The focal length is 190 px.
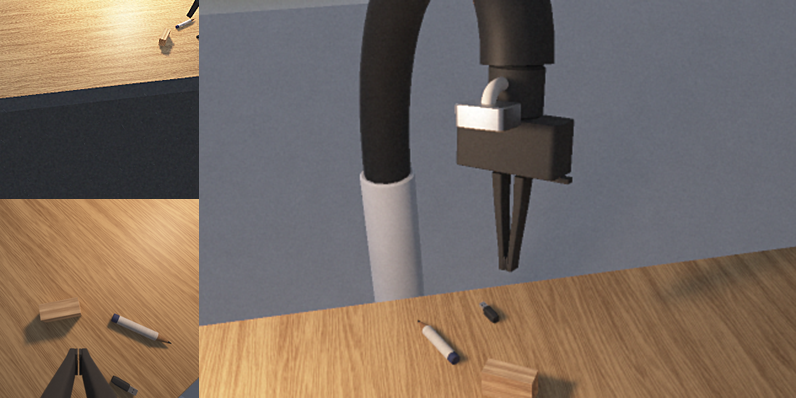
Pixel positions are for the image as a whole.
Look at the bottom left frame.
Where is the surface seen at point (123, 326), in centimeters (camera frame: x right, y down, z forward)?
(3.4, 4.1, 28.3)

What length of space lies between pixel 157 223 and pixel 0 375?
35.0cm

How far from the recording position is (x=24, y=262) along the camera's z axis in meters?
0.31

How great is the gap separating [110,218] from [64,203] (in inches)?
3.47

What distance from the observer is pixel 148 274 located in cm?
31.0

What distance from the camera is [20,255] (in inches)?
12.20

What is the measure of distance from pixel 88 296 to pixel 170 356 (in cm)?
14.7

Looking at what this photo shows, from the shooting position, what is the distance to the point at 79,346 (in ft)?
0.93

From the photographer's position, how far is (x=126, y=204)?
0.34m

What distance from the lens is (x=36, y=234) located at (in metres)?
0.32

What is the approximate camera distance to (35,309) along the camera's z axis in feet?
0.95

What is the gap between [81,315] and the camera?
0.28 m

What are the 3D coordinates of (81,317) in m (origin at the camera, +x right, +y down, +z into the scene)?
(-0.029, 0.030, 0.291)
